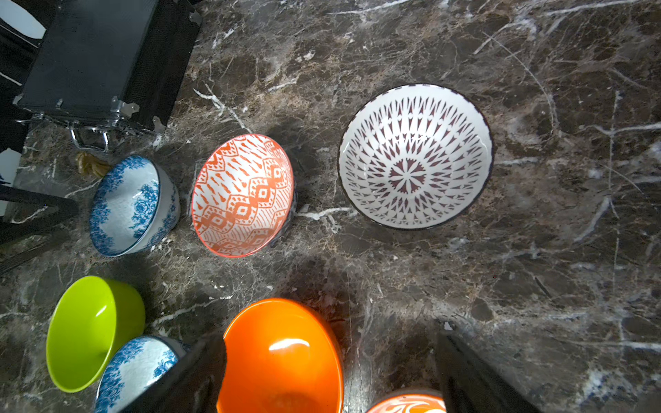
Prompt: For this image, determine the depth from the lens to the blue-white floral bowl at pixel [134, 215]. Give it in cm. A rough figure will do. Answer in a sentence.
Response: Seen from the camera, the blue-white floral bowl at pixel [134, 215] lies at a depth of 31 centimeters.

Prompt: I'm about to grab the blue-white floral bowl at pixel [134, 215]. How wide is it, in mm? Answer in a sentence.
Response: The span of the blue-white floral bowl at pixel [134, 215] from edge to edge is 117 millimeters.

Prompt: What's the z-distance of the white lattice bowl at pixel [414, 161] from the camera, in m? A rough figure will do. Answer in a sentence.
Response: The estimated depth of the white lattice bowl at pixel [414, 161] from the camera is 0.23 meters.

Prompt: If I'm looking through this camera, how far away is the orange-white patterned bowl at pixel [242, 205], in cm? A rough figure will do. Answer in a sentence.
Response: The orange-white patterned bowl at pixel [242, 205] appears at a camera distance of 27 centimeters.

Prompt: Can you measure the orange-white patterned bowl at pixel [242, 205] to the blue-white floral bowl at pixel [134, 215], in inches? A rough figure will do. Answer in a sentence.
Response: The distance separating the orange-white patterned bowl at pixel [242, 205] and the blue-white floral bowl at pixel [134, 215] is roughly 6 inches.

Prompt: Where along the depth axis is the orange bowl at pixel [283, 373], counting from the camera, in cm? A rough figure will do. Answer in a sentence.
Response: Measured from the camera, the orange bowl at pixel [283, 373] is 22 centimeters away.

